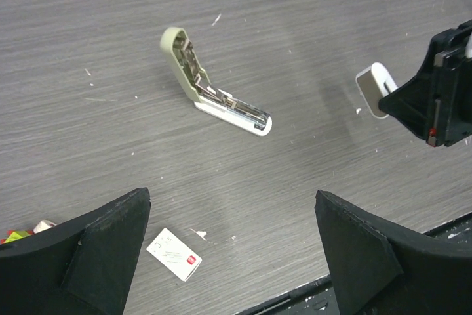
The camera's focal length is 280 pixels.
the tiny white box at [174, 254] camera depth: 12.3 in
the tiny white box at [174, 254] overall length: 2.2 in
the tiny white box at [174, 254] aperture needed: 1.2 in
